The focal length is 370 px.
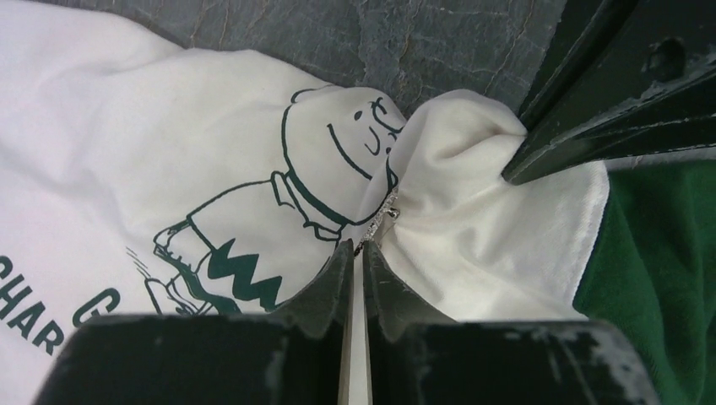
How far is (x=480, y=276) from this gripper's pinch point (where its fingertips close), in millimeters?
52

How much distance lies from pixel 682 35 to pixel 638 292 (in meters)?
0.10

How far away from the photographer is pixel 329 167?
0.605 feet

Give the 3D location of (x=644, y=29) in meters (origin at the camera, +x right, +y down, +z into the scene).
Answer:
(0.057, -0.035, 0.074)

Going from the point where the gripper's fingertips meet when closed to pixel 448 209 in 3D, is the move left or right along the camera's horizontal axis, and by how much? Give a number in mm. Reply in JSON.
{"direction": "right", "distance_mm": 34}

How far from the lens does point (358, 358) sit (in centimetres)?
17.9

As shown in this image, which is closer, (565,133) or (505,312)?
(565,133)

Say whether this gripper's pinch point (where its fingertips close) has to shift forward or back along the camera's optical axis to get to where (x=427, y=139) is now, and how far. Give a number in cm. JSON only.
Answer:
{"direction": "back", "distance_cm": 2.8}

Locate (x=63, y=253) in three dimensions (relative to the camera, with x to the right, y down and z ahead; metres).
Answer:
(-0.174, 0.029, 0.210)

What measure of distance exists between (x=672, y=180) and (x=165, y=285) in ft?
0.86

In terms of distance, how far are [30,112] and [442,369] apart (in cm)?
25.2

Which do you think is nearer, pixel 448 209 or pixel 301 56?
pixel 448 209

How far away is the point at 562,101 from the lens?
10.4cm

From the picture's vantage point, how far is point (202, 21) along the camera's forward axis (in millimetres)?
206

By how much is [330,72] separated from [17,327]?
0.797 ft

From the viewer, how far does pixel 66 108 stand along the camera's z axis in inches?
7.43

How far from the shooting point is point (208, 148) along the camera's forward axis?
0.18 metres

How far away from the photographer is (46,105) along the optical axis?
0.19 meters

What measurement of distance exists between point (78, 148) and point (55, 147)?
16 mm

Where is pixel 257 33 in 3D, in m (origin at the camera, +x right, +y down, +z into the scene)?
(-0.059, -0.096, 0.204)

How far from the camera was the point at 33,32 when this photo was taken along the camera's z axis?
199mm

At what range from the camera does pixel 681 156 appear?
182 millimetres

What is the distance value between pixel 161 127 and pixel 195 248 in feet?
0.20

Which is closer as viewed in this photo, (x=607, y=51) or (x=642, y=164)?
(x=607, y=51)

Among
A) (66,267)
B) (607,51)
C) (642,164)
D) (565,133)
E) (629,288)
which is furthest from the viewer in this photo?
(66,267)

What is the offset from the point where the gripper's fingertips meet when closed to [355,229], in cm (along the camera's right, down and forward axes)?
(-0.2, -0.6, 3.0)

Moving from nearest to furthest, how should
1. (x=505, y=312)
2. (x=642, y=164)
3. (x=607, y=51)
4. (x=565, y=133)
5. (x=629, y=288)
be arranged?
(x=607, y=51), (x=565, y=133), (x=629, y=288), (x=505, y=312), (x=642, y=164)
